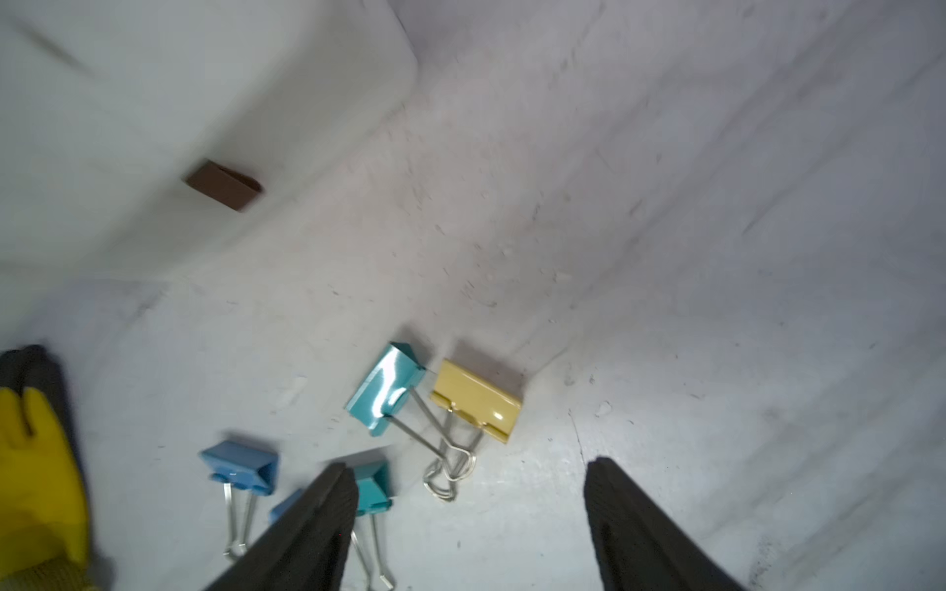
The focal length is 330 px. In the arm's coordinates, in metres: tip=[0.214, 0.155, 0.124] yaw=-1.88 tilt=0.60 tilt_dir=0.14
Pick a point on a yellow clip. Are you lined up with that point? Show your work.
Yellow clip: pixel (476, 400)
Where the gripper would land if lowered vertically: (517, 398)
Error right in the picture ≈ -0.024 m
Error up in the picture ≈ -0.003 m
Picture right, in the arm's axes = (cos(yaw), sin(yaw)) = (cos(-1.88), sin(-1.88)) = (-0.304, -0.953)
Picture up, in the arm's axes = (-sin(yaw), cos(yaw)) = (0.953, -0.304)
Move = error right × picture right + error up × picture up = -0.024 × (-0.304, -0.953) + (-0.003) × (0.953, -0.304) = (0.004, 0.024) m
Target = tip + move = (0.214, 0.155) + (0.004, 0.024) = (0.218, 0.179) m
Length of the move = √(0.004² + 0.024²) = 0.024 m
Lined up (within 0.02 m)? 0.024 ≥ 0.02, so no
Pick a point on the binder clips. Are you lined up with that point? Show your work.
Binder clips: pixel (385, 390)
Where the gripper would land if lowered vertically: (517, 398)
Error right in the picture ≈ -0.082 m
Error up in the picture ≈ 0.000 m
Picture right, in the arm's axes = (cos(yaw), sin(yaw)) = (cos(-1.88), sin(-1.88)) = (-0.304, -0.953)
Picture up, in the arm's axes = (-sin(yaw), cos(yaw)) = (0.953, -0.304)
Move = error right × picture right + error up × picture up = -0.082 × (-0.304, -0.953) + 0.000 × (0.953, -0.304) = (0.025, 0.078) m
Target = tip + move = (0.214, 0.155) + (0.025, 0.078) = (0.239, 0.233) m
Length of the move = √(0.025² + 0.078²) = 0.082 m
Lined up (within 0.02 m)? 0.082 ≥ 0.02, so no
